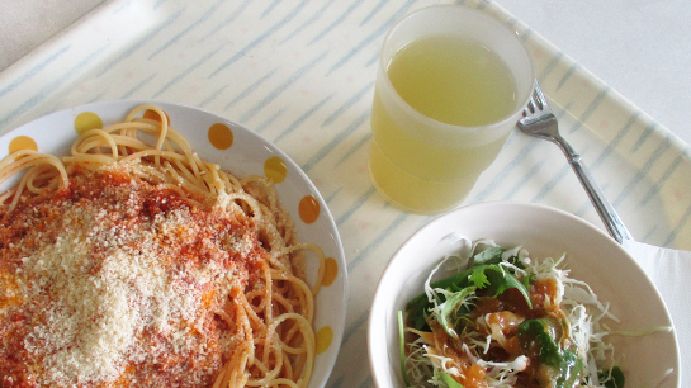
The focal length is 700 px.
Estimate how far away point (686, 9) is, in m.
0.489
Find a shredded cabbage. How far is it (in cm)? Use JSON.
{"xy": [506, 365], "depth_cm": 30.2}
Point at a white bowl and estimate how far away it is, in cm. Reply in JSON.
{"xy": [632, 351], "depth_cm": 32.4}
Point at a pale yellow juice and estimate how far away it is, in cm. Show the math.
Pixel: (449, 107)
Endpoints: (405, 207), (472, 39)
Size in pixels = sqrt((472 - 405)**2 + (207 - 39)**2) = 181 px
True size ~ 9.2 cm
Distance = focal length * true size / size in pixels = 700 * 9.2 / 181 = 35.6 cm
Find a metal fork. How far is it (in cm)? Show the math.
Pixel: (550, 132)
Endpoints: (529, 102), (626, 239)
Size in pixels = sqrt((626 - 529)**2 + (239 - 102)**2) = 168 px
True size ~ 9.9 cm
Distance = focal length * true size / size in pixels = 700 * 9.9 / 168 = 41.2 cm
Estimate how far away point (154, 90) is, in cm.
42.4
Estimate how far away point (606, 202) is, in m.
0.394
